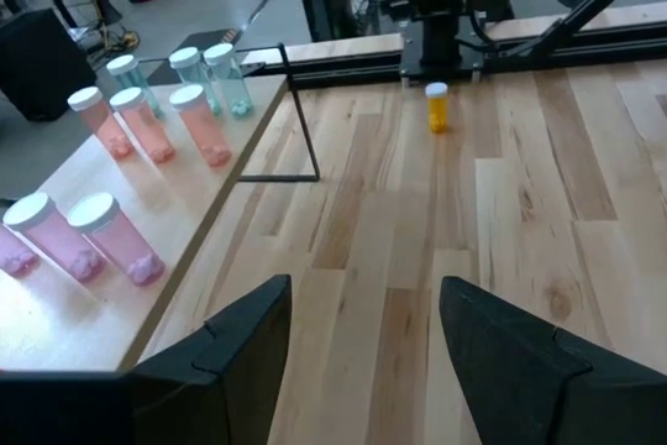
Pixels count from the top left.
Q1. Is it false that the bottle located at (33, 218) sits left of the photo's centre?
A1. no

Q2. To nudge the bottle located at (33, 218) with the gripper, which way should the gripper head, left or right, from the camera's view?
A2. left

